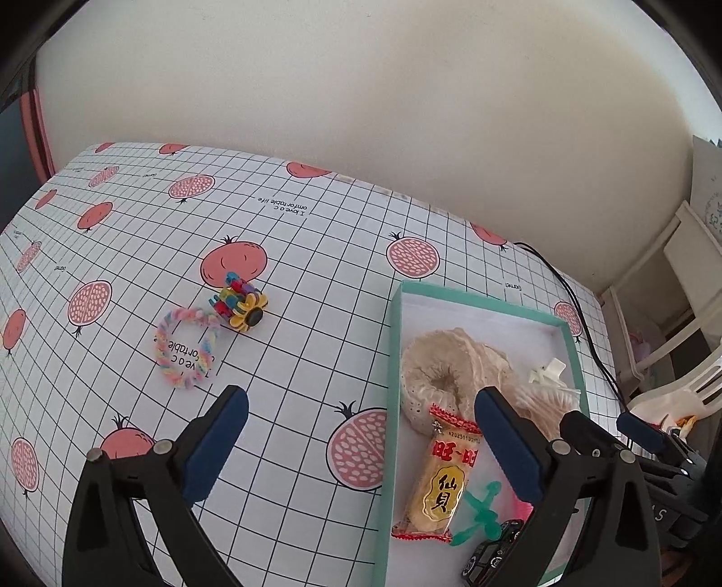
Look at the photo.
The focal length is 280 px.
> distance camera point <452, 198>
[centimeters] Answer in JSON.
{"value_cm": 44.3}
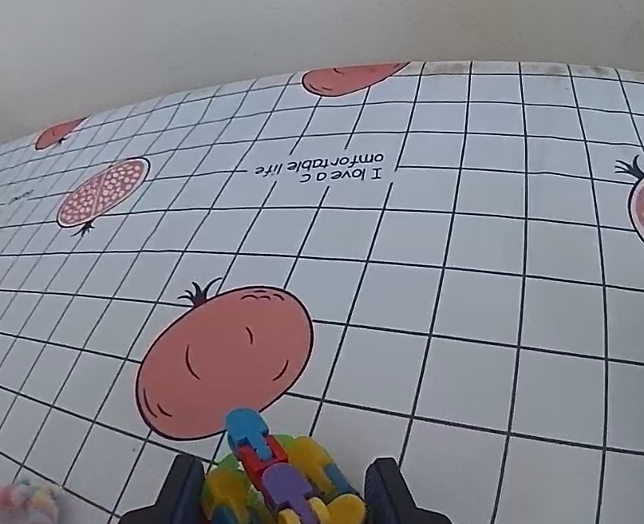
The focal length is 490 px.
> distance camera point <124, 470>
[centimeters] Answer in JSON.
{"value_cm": 17.5}
